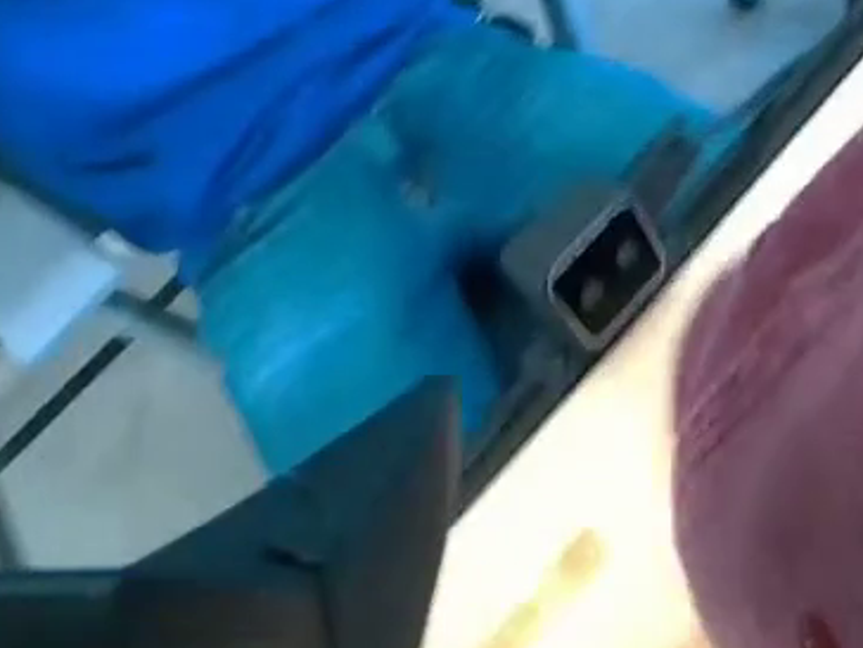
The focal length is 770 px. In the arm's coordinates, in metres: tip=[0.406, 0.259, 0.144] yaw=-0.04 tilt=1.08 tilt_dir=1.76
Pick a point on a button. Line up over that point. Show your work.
Button: pixel (819, 646)
Where the gripper would land: (785, 636)
Error right in the image ≈ 0.020 m
Error up in the image ≈ -0.034 m
Image right, in the arm's axes = (cos(yaw), sin(yaw)) = (cos(-0.04), sin(-0.04)) = (0.999, -0.040)
Image up, in the arm's axes = (-sin(yaw), cos(yaw)) = (0.040, 0.999)
Move = error right * image right + error up * image up = 0.020 * (0.999, -0.040) + (-0.034) * (0.040, 0.999) = (0.019, -0.035) m
Goal = tip + move = (0.406, 0.259) + (0.019, -0.035) = (0.425, 0.224) m
Distance to move = sqrt(0.019^2 + (-0.035)^2) = 0.040 m
Lined up to begin with (within 0.02 m)? 0.040 >= 0.02, so no
